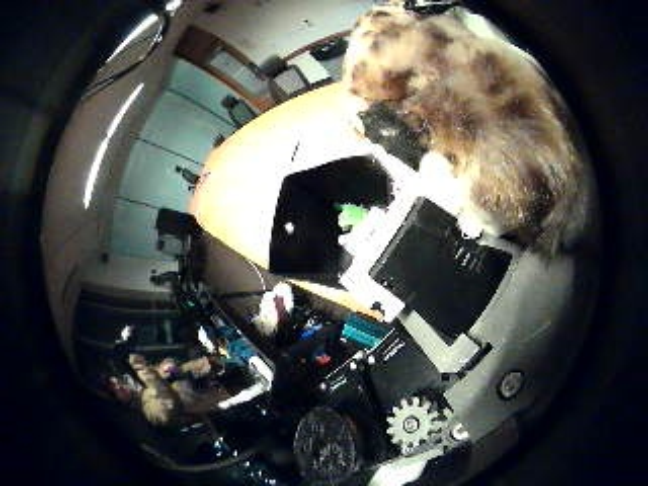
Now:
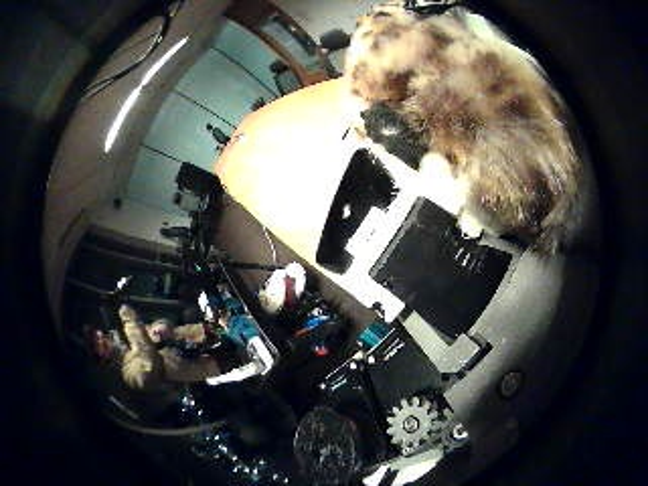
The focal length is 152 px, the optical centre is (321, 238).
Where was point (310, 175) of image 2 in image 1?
[271, 200]
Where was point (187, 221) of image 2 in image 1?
[174, 266]
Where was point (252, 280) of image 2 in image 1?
[244, 308]
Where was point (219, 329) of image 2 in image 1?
[222, 357]
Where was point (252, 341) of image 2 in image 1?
[251, 360]
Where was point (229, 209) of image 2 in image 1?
[211, 246]
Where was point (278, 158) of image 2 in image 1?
[243, 191]
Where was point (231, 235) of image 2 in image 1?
[218, 271]
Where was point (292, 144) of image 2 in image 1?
[252, 176]
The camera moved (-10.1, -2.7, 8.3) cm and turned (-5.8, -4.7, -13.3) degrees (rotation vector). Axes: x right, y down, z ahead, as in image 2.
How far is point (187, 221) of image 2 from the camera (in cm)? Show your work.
Match in image 1: (174, 266)
Lens distortion: too large to triangulate
Depth ≈ 352.6 cm
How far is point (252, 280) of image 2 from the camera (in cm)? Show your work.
Match in image 1: (244, 308)
Lens distortion: too large to triangulate
Depth ≈ 213.7 cm
